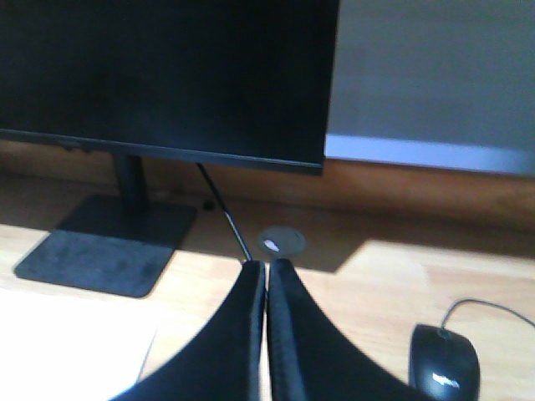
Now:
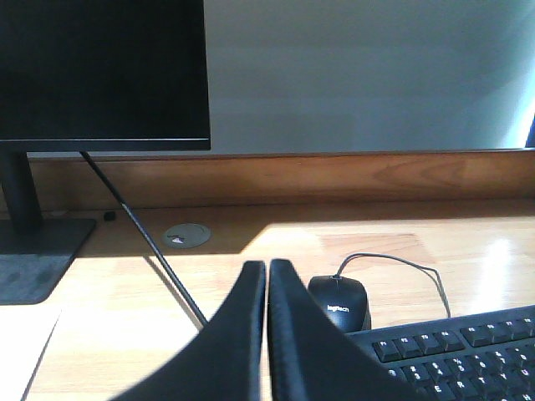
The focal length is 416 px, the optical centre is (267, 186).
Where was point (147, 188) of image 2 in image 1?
[247, 182]
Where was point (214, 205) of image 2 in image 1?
[311, 207]
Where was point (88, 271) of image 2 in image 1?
[188, 268]
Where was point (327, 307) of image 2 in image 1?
[432, 377]
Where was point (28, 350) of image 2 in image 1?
[130, 355]
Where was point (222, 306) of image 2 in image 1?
on the gripper
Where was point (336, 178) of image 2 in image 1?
[452, 198]
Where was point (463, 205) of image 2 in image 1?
out of view
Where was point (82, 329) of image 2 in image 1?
[178, 338]
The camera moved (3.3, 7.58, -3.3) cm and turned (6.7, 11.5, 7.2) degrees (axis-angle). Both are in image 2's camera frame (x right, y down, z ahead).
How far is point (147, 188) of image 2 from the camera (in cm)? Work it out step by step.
Match in image 1: (247, 182)
Lens distortion: small
Without the rotation = (247, 182) rotated by (-6.7, -11.5, -7.2) degrees = (164, 240)
Disparity in y = 240 − 188 = 52 px
Pixels from centre = 240 − 186 = 54 px
Depth = (focal length × move down − pixels from centre × move ahead) / disparity = (416 × 7.58 − 54 × (-3.3)) / 52 = (3153.28 − (-178.2)) / 52 = 3331.48 / 52 = 64.1 cm
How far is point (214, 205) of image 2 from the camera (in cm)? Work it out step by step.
Match in image 1: (311, 207)
Lens distortion: small
Without the rotation = (311, 207) rotated by (-6.7, -11.5, -7.2) degrees = (233, 256)
Disparity in y = 256 − 205 = 51 px
Pixels from centre = 256 − 186 = 70 px
Depth = (focal length × move down − pixels from centre × move ahead) / disparity = (416 × 7.58 − 70 × (-3.3)) / 51 = (3153.28 − (-231)) / 51 = 3384.28 / 51 = 66.4 cm
